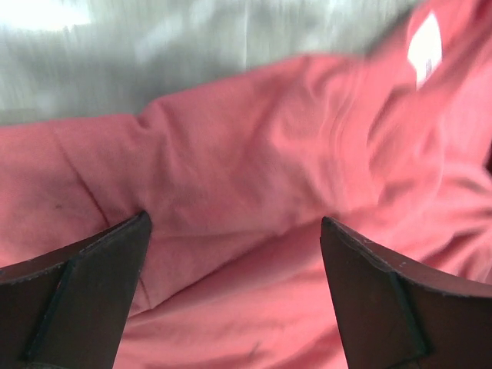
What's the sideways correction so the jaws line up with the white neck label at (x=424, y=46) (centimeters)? 11.9 cm to the right, roughly.
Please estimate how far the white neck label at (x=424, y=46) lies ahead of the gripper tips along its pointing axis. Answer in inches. Approx. 4.3 in.
